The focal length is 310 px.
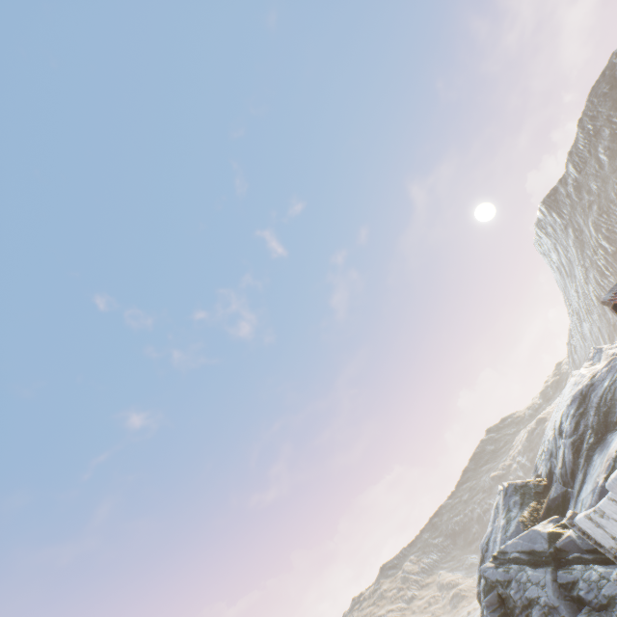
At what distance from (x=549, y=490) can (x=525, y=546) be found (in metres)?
8.97

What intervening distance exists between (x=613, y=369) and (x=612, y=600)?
51.8ft

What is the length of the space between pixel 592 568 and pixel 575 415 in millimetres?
11936

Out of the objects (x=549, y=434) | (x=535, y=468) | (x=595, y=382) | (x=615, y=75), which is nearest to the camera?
(x=595, y=382)

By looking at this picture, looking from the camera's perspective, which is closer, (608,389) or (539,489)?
(608,389)

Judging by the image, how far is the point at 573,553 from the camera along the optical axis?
51.9ft

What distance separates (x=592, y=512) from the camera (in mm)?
12789

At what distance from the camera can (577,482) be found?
20797 mm

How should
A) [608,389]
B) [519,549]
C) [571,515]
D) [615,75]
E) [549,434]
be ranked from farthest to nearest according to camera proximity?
[615,75] → [549,434] → [608,389] → [519,549] → [571,515]

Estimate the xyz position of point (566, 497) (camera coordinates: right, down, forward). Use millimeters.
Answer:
(17842, 13106, 21344)

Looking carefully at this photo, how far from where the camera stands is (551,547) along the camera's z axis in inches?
654

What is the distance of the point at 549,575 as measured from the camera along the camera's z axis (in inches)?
610

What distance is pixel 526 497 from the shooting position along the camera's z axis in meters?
23.6

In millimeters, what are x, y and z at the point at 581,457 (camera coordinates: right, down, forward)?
(19020, 10365, 21469)

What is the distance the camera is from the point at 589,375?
25047 millimetres

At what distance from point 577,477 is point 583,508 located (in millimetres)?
3352

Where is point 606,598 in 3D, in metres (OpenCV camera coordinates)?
(13.00, 12.63, 13.45)

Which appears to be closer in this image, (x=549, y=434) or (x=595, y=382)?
(x=595, y=382)

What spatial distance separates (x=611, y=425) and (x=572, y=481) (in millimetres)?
4792

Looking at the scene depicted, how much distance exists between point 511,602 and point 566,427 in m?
13.1

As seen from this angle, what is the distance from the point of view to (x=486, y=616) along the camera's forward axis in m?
19.1

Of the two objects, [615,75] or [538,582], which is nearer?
[538,582]

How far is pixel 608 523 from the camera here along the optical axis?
12.4 meters
